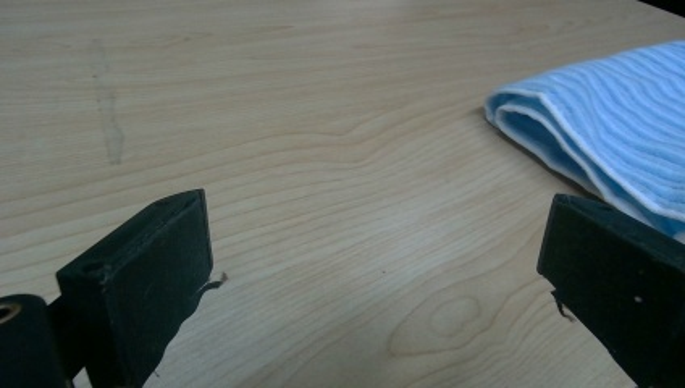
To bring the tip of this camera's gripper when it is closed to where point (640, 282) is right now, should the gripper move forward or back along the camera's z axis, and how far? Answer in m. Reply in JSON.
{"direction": "back", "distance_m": 0.050}

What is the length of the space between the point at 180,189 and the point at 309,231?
0.220 feet

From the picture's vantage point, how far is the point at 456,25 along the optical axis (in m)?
0.371

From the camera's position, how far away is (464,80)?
28.4 cm

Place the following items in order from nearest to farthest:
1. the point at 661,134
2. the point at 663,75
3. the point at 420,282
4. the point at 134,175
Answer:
1. the point at 420,282
2. the point at 134,175
3. the point at 661,134
4. the point at 663,75

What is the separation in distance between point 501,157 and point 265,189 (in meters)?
0.144

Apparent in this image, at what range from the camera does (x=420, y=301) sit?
0.464ft

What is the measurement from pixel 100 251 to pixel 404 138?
18.2 cm

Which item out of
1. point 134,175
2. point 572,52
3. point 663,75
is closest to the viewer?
point 134,175

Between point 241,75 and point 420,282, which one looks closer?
point 420,282

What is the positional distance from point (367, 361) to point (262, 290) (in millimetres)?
48

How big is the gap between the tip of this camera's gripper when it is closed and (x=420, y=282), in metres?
0.051

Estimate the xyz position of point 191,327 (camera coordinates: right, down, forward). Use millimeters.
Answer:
(-54, 48, 125)

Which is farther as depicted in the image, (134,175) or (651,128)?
(651,128)

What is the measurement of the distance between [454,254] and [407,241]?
0.022 metres

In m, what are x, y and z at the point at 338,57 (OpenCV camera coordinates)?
(-0.004, -0.112, 0.286)

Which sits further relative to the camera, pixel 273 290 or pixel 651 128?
pixel 651 128

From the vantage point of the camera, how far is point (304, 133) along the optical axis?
0.211 m

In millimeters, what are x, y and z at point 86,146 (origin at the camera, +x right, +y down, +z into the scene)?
(-135, -25, 184)

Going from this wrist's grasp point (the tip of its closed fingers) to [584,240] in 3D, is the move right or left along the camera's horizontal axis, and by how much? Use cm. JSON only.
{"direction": "right", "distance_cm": 4.3}

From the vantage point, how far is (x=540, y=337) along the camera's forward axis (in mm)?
136

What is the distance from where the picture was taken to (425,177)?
0.641ft

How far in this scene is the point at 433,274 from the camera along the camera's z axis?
0.497ft

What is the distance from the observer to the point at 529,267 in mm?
159

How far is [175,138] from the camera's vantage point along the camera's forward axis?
195 mm

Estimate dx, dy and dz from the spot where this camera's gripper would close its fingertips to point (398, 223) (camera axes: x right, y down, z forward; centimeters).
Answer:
(1.7, 0.7, 5.6)

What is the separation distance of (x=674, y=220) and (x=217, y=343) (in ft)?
0.725
